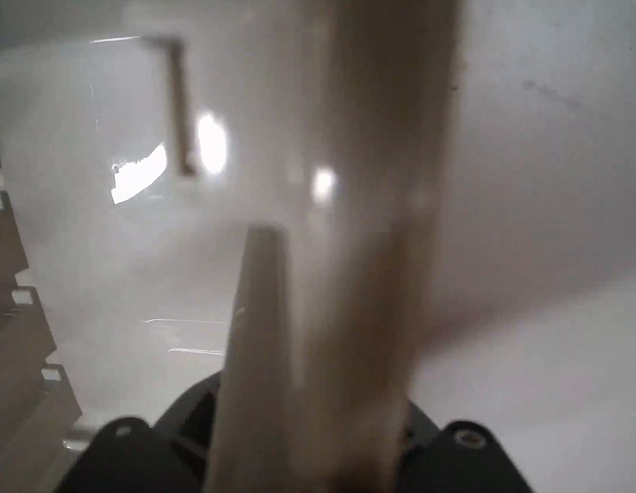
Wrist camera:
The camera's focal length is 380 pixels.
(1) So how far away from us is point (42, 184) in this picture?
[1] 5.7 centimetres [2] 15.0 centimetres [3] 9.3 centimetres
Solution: 2
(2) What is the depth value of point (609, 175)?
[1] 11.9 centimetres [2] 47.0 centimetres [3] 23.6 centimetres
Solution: 1
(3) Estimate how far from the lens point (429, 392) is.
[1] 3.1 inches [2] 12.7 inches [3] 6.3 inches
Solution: 3
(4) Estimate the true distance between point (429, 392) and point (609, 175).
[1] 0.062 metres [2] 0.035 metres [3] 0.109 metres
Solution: 3
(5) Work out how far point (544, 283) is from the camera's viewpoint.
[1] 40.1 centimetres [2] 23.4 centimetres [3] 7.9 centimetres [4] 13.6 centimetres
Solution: 4
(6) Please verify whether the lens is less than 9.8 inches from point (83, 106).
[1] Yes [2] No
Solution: 1
